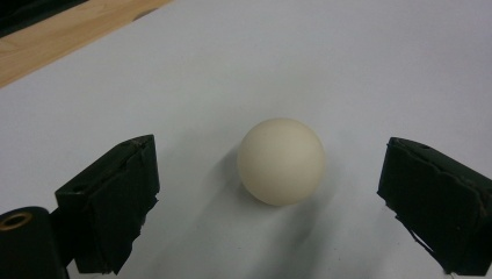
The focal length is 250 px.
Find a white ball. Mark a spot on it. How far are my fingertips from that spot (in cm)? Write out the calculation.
Where the fingertips would meet: at (267, 156), depth ≈ 11.4 cm
White ball: at (281, 152), depth ≈ 10.1 cm
Forward = object depth - fingertip depth = 10.1 - 11.4 = -1.3 cm
Right of the fingertips ≈ 0.5 cm
Down from the fingertips ≈ -0.2 cm
Distance = sqrt(forward^2 + right^2 + down^2) = sqrt((-1.3)^2 + 0.5^2 + (-0.2)^2) = 1.4 cm
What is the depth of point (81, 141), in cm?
14.3
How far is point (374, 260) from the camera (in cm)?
11.3
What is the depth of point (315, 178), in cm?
10.8
